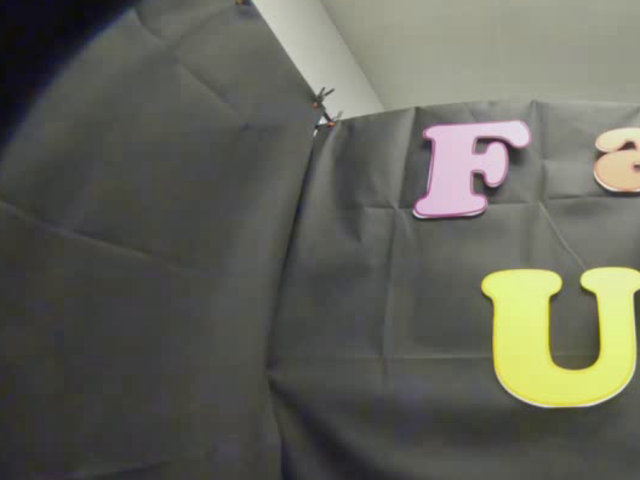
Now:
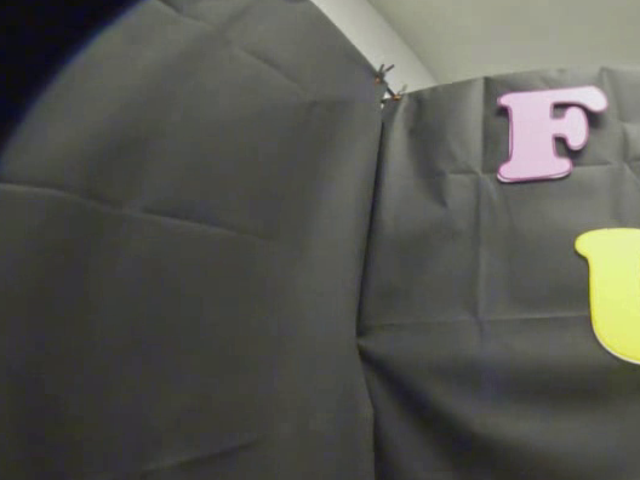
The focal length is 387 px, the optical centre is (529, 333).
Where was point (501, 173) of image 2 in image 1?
[417, 209]
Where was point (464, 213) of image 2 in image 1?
[377, 249]
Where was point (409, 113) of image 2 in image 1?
[339, 141]
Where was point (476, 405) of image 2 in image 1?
[379, 441]
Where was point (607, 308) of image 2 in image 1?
[510, 350]
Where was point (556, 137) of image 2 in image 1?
[475, 173]
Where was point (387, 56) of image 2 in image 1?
[330, 79]
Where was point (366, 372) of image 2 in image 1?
[274, 403]
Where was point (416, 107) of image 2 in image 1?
[346, 135]
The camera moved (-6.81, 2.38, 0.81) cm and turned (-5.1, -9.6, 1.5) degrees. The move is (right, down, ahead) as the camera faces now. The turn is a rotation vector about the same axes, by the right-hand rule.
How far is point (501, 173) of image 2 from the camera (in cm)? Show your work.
Same point in image 1: (417, 209)
Lens distortion: too large to triangulate
Depth by eye ≈ 87.6 cm
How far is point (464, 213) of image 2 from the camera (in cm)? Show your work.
Same point in image 1: (377, 249)
Lens distortion: too large to triangulate
Depth by eye ≈ 86.7 cm
